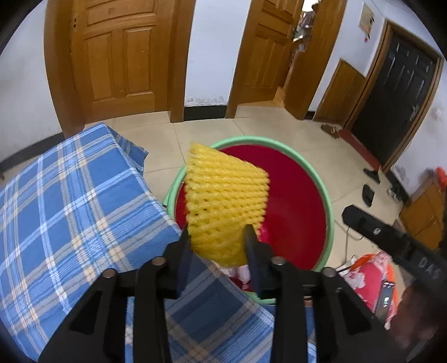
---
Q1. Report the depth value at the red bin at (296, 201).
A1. 30.2 centimetres.

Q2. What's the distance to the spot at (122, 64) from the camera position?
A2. 86.9 centimetres.

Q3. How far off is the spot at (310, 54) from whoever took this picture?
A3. 120.4 centimetres.

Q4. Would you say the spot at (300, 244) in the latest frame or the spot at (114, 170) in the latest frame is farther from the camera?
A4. The spot at (300, 244) in the latest frame.

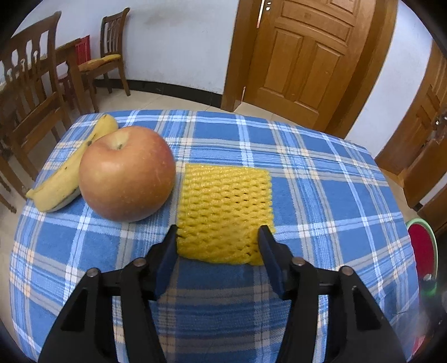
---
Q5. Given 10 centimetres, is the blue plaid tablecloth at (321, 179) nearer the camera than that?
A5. No.

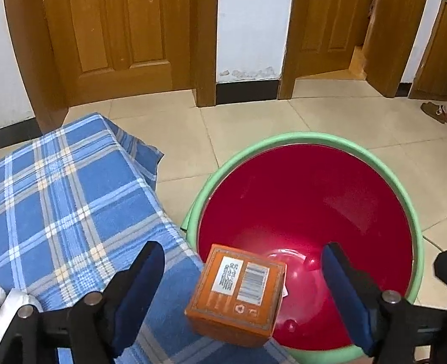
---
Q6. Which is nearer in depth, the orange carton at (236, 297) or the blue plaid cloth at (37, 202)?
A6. The orange carton.

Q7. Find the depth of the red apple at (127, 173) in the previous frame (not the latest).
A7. 8.6 centimetres.

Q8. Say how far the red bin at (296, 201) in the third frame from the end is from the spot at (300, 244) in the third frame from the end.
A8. 8.1 centimetres.

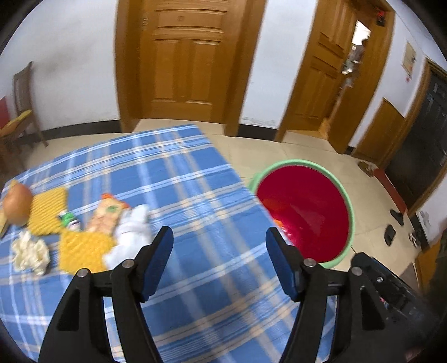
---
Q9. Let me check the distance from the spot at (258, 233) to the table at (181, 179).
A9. 14.2 centimetres.

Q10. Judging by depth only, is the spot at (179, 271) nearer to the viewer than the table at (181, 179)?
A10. Yes.

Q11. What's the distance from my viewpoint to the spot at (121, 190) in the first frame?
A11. 17.3 centimetres.

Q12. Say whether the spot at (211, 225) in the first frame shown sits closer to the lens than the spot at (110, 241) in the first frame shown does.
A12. Yes.

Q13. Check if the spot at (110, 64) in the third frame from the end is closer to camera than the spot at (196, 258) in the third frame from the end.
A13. No.

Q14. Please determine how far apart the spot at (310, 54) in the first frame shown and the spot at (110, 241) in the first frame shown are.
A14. 202.9 centimetres.

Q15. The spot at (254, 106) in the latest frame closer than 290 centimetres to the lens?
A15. Yes.

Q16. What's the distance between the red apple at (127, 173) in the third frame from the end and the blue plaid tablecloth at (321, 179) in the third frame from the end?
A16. 19.8 centimetres.

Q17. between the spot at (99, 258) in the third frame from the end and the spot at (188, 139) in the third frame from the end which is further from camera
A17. The spot at (188, 139) in the third frame from the end.

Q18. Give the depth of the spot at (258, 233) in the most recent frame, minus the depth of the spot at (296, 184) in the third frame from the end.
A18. 5.0 centimetres.

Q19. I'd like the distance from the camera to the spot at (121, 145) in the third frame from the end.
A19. 9.0 centimetres.

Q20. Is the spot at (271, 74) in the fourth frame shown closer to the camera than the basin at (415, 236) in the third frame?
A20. No.

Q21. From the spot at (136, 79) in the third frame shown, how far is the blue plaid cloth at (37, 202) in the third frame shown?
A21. 130.0 centimetres.

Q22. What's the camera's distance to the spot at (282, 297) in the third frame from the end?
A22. 6.4 centimetres.

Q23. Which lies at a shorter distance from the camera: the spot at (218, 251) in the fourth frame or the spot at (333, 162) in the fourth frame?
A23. The spot at (218, 251) in the fourth frame.

